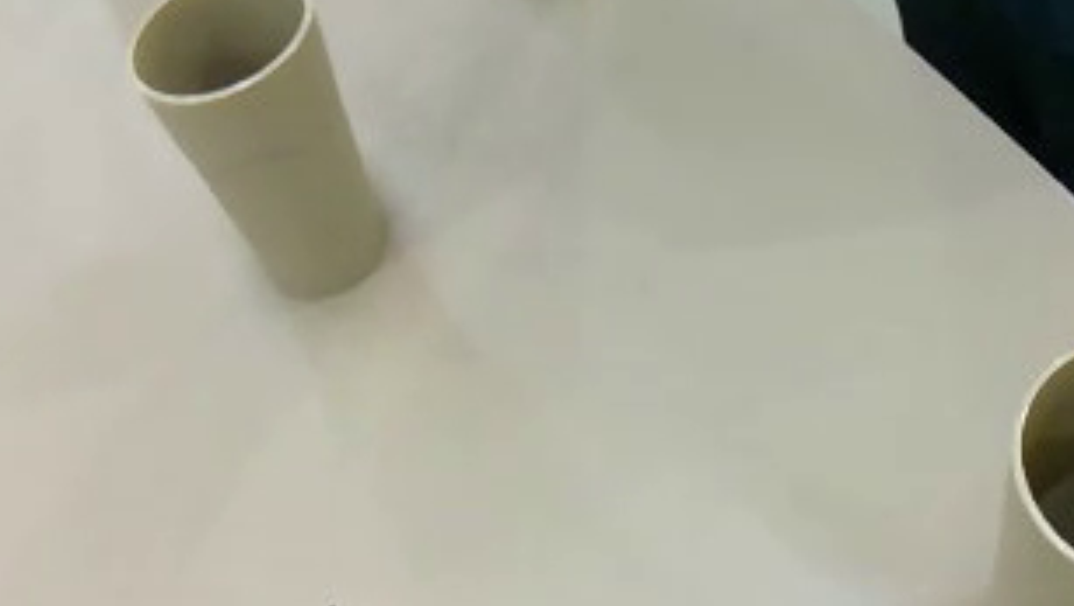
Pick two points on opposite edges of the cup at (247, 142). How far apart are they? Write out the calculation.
Real size: about 7.3 cm
Edge pixels: (189, 162), (342, 111)
Size in pixels = sqrt((342 - 189)^2 + (162 - 111)^2) = 161 px
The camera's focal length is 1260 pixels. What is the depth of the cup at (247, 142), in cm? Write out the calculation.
Depth = focal length * real size / size in pixels = 1260 * 7.3 / 161 = 57.1 cm
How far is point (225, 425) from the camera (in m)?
0.607
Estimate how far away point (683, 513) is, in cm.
54.5
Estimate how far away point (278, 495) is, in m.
0.580
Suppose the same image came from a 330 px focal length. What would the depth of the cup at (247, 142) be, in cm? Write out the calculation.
Depth = focal length * real size / size in pixels = 330 * 7.3 / 161 = 15.0 cm
